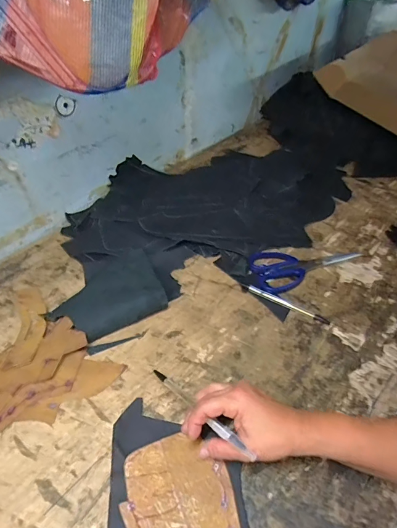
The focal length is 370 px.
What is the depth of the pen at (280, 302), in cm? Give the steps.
Edge pixels: (241, 284), (330, 323)
Actual size across the line of sight ≈ 14.1 cm
Size in the image = √((330 - 241)² + (323 - 284)²) = 97 px
Distance = focal length × actual size / size in the image = 370 × 14.1 / 97 = 53.8 cm
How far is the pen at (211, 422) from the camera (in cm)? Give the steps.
Edge pixels: (154, 373), (255, 459)
Actual size across the line of sight ≈ 14.2 cm
Size in the image = √((255 - 154)² + (459 - 373)²) = 133 px
Distance = focal length × actual size / size in the image = 370 × 14.2 / 133 = 39.5 cm
